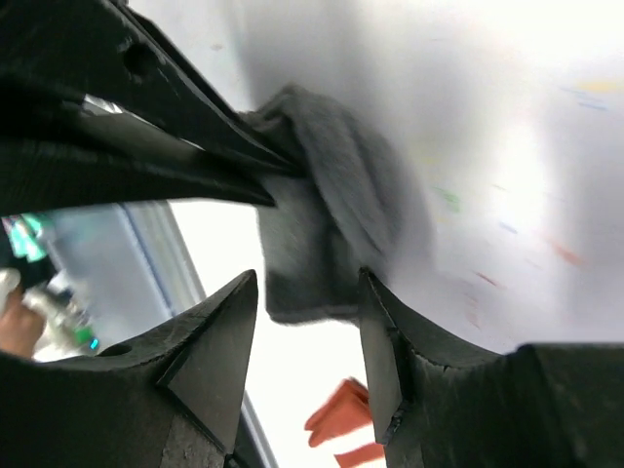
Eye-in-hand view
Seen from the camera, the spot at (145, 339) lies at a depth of 8.4cm.
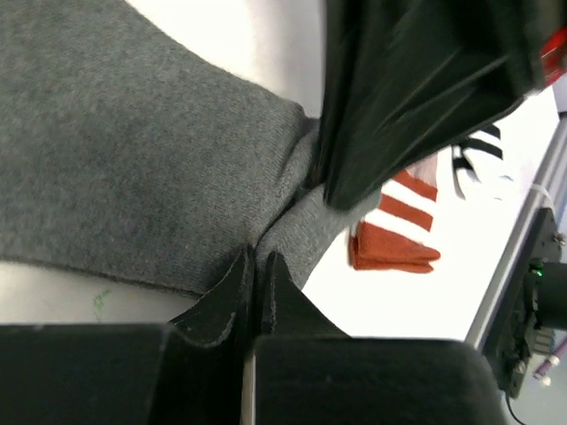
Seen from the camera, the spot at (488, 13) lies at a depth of 10.8cm.
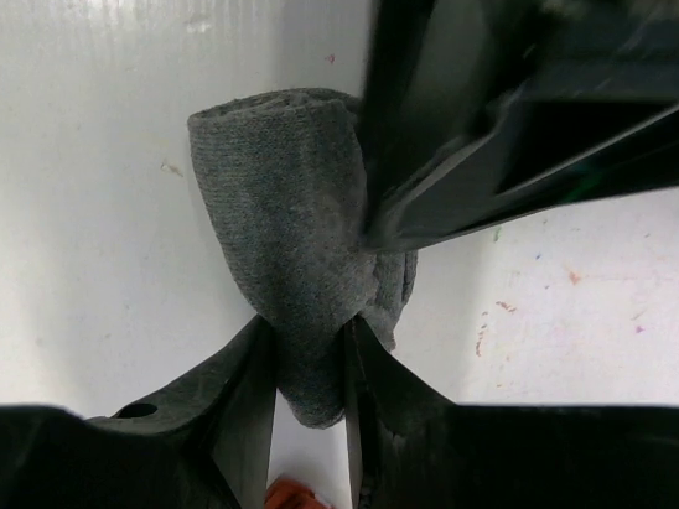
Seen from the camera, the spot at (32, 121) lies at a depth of 13.3cm.
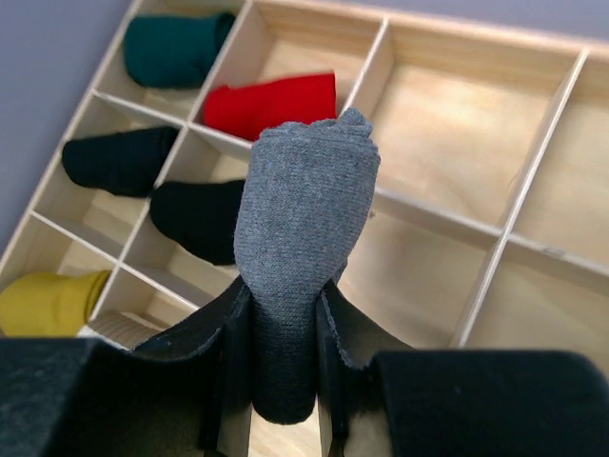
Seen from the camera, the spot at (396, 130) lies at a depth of 26.3cm.
